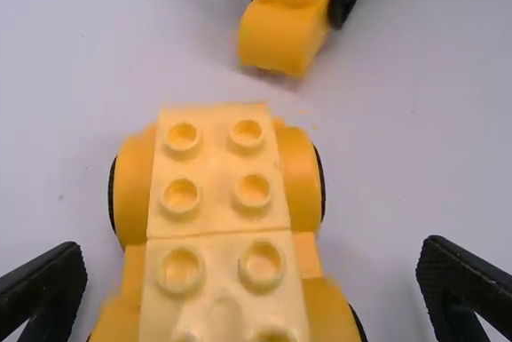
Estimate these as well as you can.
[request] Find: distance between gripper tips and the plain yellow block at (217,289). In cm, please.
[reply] 2.8 cm
